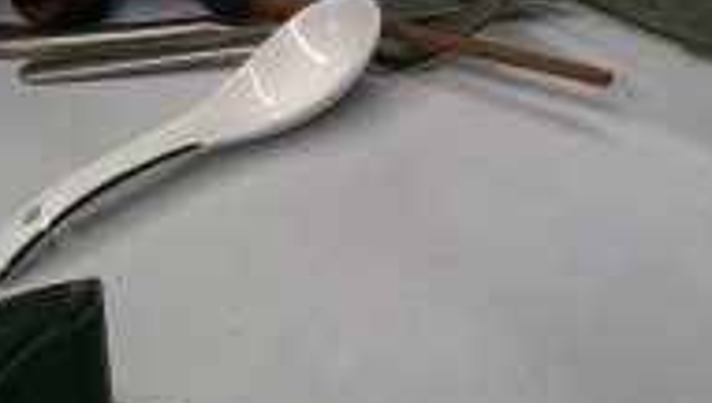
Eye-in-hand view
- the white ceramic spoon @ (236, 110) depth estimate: 10 inches.
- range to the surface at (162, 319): 8 inches.
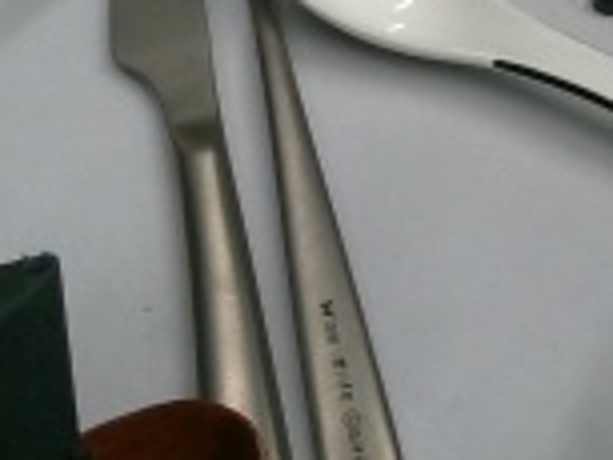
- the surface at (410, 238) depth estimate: 7 inches.
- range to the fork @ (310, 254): 6 inches.
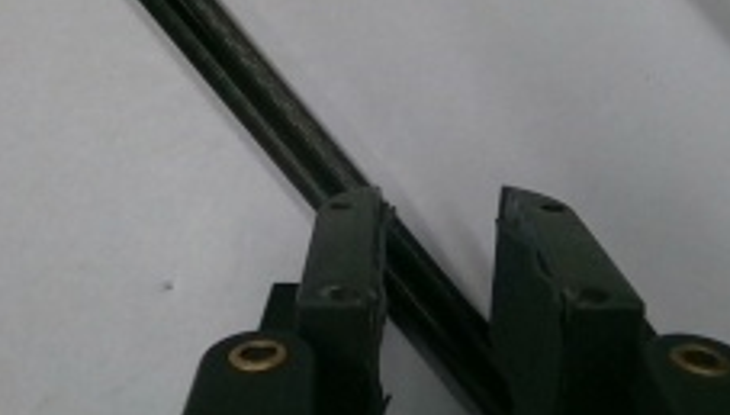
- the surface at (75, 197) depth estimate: 5 inches.
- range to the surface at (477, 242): 4 inches.
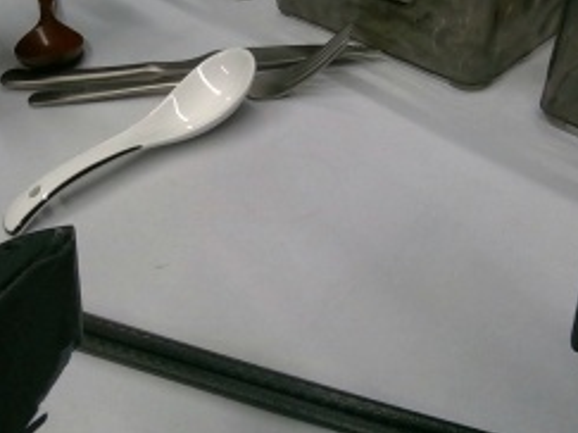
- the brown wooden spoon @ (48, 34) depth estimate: 12 inches.
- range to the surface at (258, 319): 7 inches.
